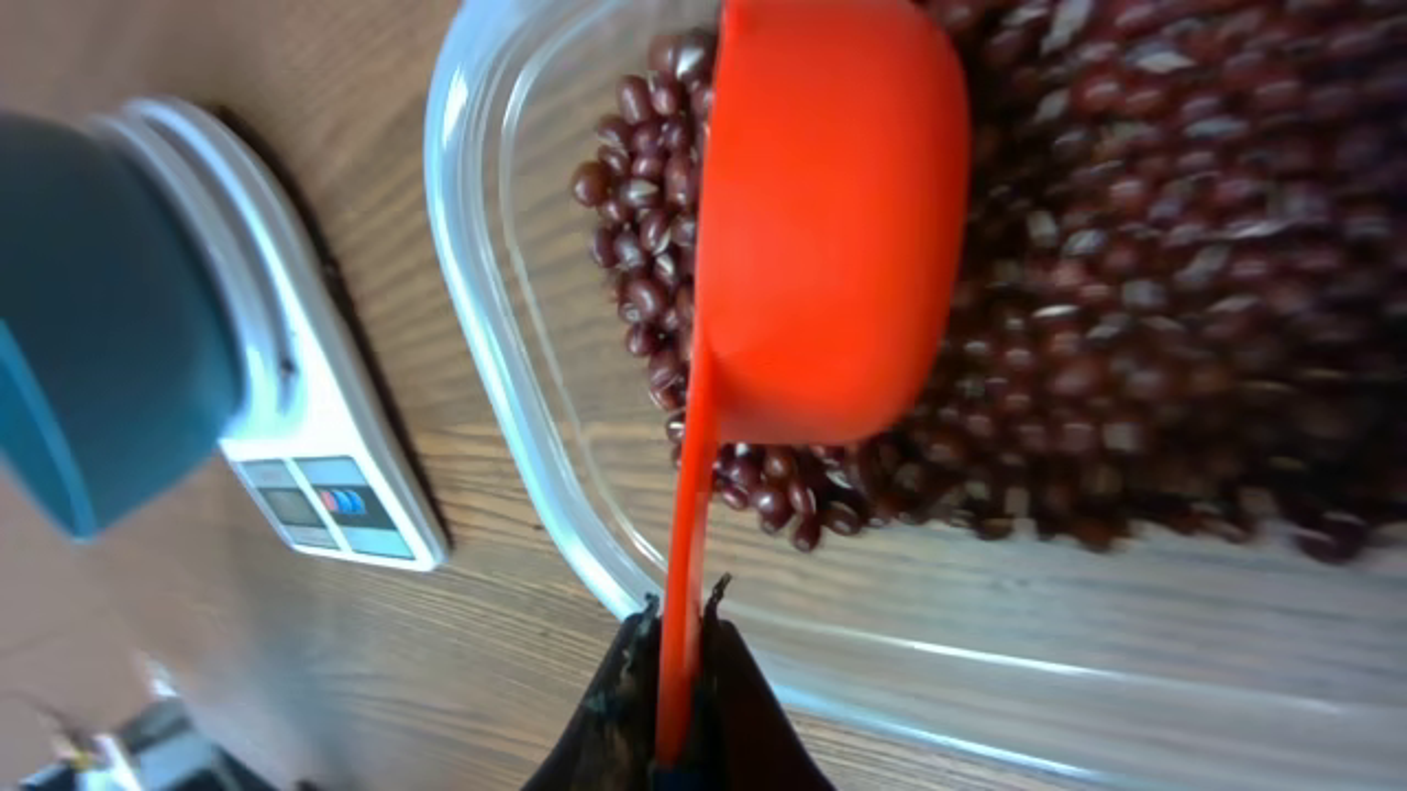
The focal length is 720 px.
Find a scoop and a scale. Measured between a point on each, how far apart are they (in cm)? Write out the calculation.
Scoop: pixel (832, 209), depth ≈ 8.9 cm
Scale: pixel (311, 442), depth ≈ 31.0 cm
Difference across the image ≈ 19.1 cm
Depth difference = 31.0 − 8.9 = 22.1 cm
Straight-line distance = √(difference across the image² + depth difference²) = √(19.1² + 22.1²) = 29.2 cm
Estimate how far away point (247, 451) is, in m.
0.359
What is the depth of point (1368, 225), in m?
0.086
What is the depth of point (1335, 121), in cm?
8.7
